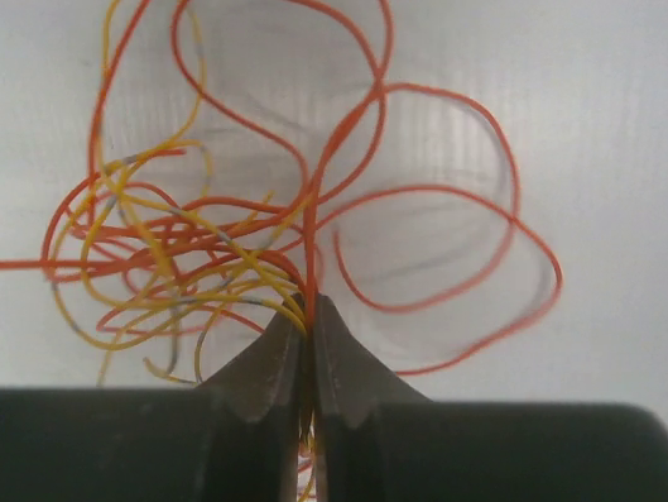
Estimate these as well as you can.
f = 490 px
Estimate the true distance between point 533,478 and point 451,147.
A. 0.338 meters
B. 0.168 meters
B.
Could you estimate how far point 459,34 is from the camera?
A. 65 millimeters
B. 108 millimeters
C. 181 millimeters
C.
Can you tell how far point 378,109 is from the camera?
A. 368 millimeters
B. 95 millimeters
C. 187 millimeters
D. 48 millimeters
C.
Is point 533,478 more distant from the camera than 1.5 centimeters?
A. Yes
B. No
A.
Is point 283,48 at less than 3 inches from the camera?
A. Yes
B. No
B.
